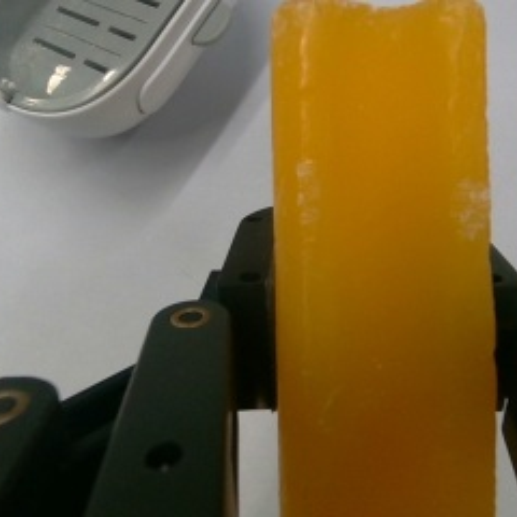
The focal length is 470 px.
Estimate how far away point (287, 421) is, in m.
0.07
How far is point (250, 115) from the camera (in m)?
0.22
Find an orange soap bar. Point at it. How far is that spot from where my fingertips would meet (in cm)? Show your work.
Where the fingertips would meet: at (341, 238), depth ≈ 10.8 cm
Orange soap bar: at (386, 319), depth ≈ 7.3 cm
Forward = object depth − fingertip depth = 7.3 − 10.8 = -3.5 cm
Right of the fingertips ≈ 0.6 cm
Down from the fingertips ≈ 1.4 cm
Distance = √(forward² + right² + down²) = √((-3.5)² + 0.6² + 1.4²) = 3.8 cm
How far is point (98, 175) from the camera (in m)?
0.21
